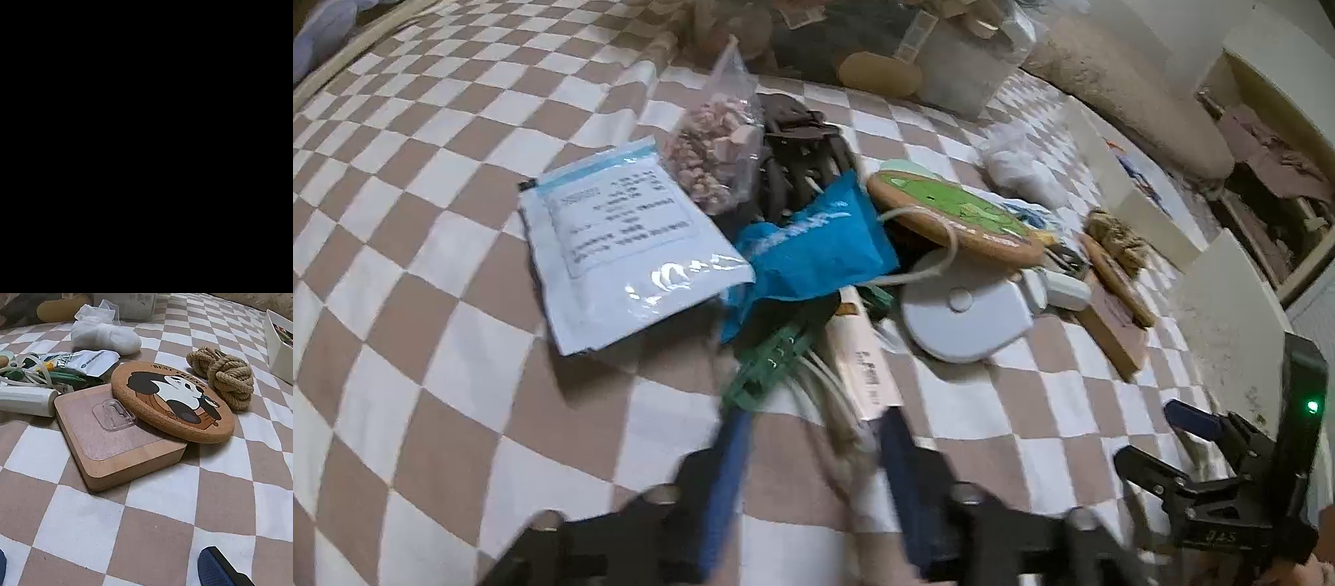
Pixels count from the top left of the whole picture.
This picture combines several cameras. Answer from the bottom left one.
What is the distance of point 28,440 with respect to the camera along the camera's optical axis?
0.447ft

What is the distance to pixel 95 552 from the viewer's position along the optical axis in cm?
9.5

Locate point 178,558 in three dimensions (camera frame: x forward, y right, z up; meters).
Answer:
(0.098, 0.017, -0.056)

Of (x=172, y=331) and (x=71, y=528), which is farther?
(x=172, y=331)

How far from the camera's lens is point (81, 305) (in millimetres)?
315

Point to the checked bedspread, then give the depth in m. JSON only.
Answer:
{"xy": [85, 524], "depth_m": 0.104}

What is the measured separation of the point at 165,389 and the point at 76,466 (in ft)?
0.265

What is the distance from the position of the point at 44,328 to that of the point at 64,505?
30.2 cm

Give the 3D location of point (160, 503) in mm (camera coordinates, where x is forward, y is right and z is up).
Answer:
(118, 8, -34)

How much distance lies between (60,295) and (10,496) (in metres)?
0.331

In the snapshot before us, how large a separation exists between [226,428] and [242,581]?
98 millimetres

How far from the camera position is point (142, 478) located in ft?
0.419

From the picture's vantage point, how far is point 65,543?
0.095 m

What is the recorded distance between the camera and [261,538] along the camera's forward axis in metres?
0.111

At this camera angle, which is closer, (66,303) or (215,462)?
(215,462)

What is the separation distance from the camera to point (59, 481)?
119 millimetres

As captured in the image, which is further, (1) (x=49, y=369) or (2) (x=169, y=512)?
(1) (x=49, y=369)

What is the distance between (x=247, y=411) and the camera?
0.194m

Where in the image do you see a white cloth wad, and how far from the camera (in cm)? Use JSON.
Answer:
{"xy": [104, 334], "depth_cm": 21.0}

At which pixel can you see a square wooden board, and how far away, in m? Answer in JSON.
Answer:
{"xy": [115, 440], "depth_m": 0.127}
